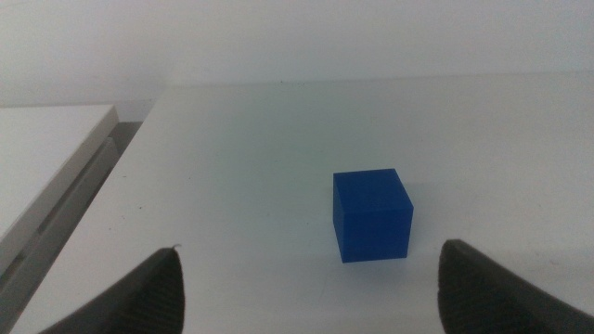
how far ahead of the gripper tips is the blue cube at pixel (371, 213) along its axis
15.9 centimetres

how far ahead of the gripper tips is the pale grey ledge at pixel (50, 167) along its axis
31.4 centimetres

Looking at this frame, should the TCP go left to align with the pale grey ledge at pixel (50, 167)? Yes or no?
yes

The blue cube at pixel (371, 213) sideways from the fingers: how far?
right 4.8 centimetres

